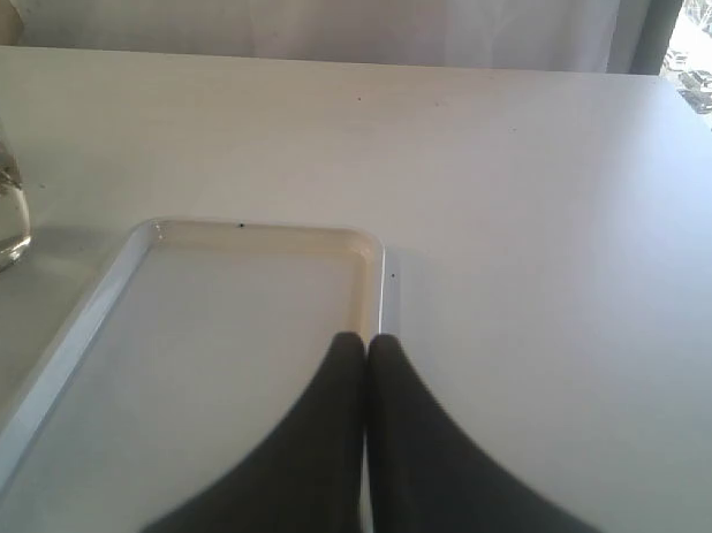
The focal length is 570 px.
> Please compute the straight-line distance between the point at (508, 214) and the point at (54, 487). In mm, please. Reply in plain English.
The estimated distance from the point at (54, 487) to the point at (508, 214) is 351 millimetres.
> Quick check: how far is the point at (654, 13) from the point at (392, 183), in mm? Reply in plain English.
The distance of the point at (654, 13) from the point at (392, 183) is about 465 millimetres.
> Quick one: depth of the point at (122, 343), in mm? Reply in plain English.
The scene depth at the point at (122, 343) is 342 millimetres.
